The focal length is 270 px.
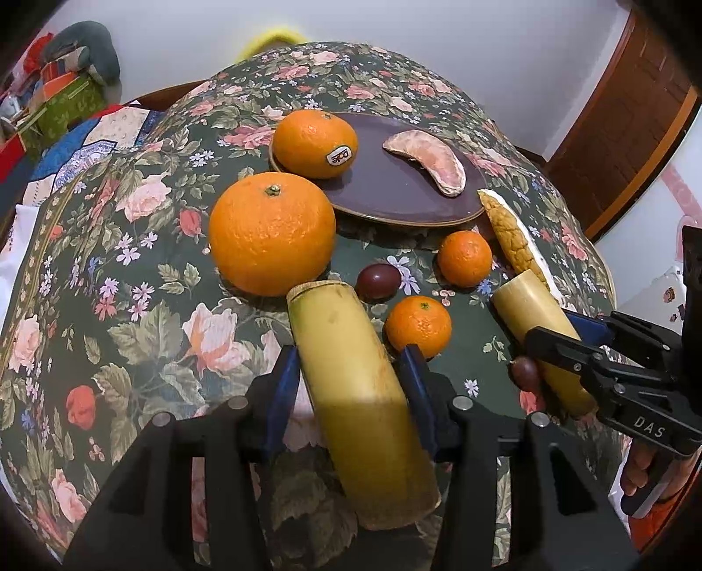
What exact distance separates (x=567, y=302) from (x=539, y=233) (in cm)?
8.0

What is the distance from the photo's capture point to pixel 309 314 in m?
0.111

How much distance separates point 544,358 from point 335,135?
192mm

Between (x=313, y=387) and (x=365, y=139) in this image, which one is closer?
(x=313, y=387)

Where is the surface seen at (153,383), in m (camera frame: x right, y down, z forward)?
(-0.089, 0.045, 0.091)

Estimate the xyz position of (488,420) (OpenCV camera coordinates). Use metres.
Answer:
(0.040, 0.041, 0.065)

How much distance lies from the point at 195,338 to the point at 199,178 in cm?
12.5

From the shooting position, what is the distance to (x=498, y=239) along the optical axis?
0.179 m

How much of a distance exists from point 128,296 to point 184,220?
6.2 cm

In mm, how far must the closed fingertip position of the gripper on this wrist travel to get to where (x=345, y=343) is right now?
31

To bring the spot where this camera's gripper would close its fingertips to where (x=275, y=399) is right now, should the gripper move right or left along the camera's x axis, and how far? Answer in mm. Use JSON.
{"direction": "left", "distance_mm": 24}

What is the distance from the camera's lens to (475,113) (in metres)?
0.433

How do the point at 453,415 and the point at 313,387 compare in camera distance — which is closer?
the point at 453,415

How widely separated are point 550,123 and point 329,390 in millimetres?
2431

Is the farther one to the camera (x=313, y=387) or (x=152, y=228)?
(x=152, y=228)

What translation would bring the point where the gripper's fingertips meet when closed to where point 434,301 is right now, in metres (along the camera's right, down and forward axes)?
(0.042, -0.026, 0.001)

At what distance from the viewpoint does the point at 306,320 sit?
0.110 m

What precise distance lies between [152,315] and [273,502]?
0.103m

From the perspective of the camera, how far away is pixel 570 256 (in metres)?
0.249

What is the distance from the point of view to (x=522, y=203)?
0.246 metres

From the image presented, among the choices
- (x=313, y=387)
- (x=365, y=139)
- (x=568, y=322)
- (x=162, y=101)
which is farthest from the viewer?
(x=162, y=101)

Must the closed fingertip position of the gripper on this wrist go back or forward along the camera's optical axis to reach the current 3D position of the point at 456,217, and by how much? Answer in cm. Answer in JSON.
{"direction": "forward", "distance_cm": 4.4}

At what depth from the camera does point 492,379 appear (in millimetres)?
133

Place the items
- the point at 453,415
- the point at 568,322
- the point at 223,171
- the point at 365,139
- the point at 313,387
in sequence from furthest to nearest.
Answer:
the point at 365,139
the point at 223,171
the point at 568,322
the point at 313,387
the point at 453,415

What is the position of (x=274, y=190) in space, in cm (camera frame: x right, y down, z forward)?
(-3.5, -4.3, 11.5)

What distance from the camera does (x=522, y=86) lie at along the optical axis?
115.5 centimetres

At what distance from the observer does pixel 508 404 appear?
12.5 centimetres
